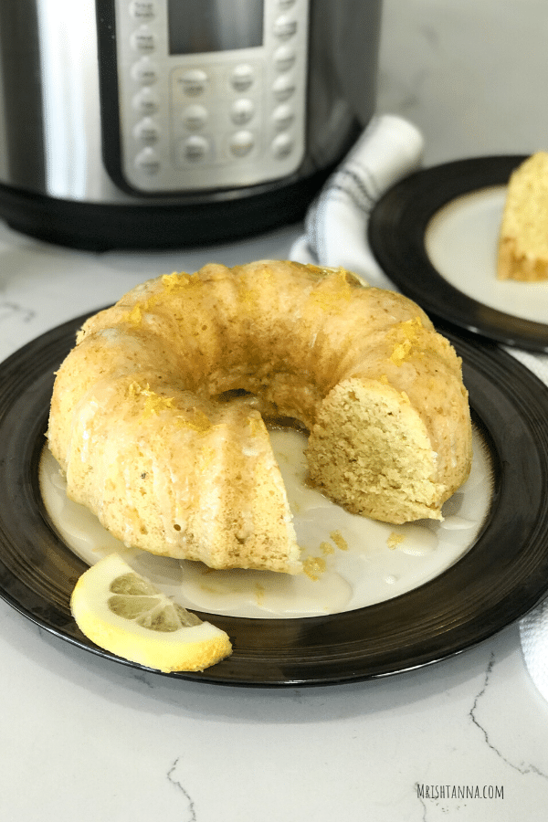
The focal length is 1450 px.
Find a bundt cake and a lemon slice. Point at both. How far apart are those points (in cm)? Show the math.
Bundt cake: pixel (216, 439), depth ≈ 57.4 cm
Lemon slice: pixel (142, 621), depth ≈ 54.1 cm
Difference across the image ≈ 7.2 cm
Depth difference = 57.4 − 54.1 = 3.3 cm
Distance = √(difference across the image² + depth difference²) = √(7.2² + 3.3²) = 7.9 cm
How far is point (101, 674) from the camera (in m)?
0.553
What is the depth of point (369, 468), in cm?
62.5
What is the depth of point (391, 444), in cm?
61.2
